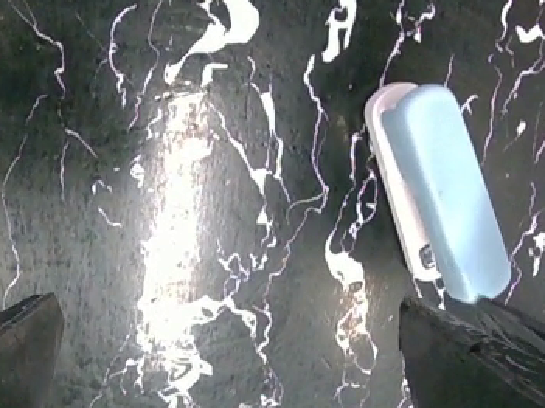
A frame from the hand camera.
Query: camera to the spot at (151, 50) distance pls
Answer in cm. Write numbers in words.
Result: Twenty-five centimetres.
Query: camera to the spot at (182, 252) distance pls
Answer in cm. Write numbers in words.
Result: Twenty-eight centimetres.
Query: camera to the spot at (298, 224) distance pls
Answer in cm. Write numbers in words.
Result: Thirty centimetres.
